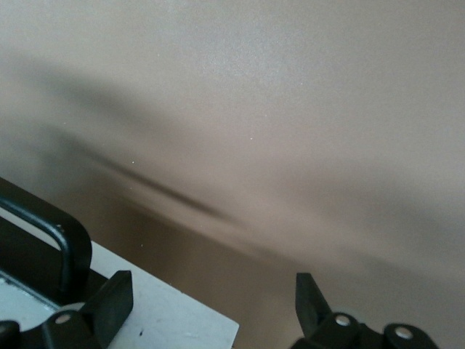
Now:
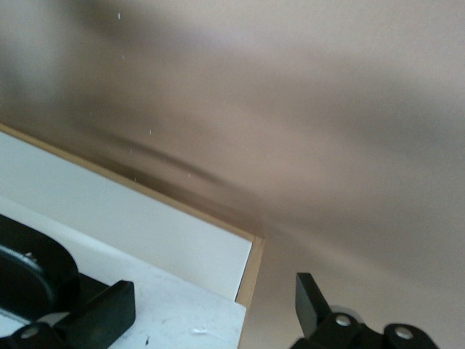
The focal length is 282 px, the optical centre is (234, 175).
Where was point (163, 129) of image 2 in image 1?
[141, 261]
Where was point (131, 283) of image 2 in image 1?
on the gripper
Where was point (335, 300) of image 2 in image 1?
out of view
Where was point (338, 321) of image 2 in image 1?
on the gripper
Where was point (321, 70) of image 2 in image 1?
[253, 226]
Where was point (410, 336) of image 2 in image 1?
on the gripper
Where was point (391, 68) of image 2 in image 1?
[300, 228]
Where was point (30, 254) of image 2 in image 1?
moved
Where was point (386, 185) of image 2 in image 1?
hidden
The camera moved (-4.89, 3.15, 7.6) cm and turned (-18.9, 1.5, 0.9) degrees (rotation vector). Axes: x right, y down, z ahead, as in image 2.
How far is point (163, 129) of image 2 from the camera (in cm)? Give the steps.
Match in image 1: (141, 261)
Lens distortion: small
With the camera's turn undone = (141, 261) rotated by (18.9, -1.5, -0.9) degrees = (138, 167)
Disparity in y = 167 - 129 = 38 px
Pixels from centre = 167 - 175 = -8 px
Depth = (focal length * move down - pixels from centre * move ahead) / disparity = (282 * 3.15 - (-8) * 7.6) / 38 = (888.3 - (-60.8)) / 38 = 949.1 / 38 = 25.0 cm
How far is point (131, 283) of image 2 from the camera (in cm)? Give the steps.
Match in image 1: it moves with the camera, so can't triangulate
Depth ≈ 15.1 cm
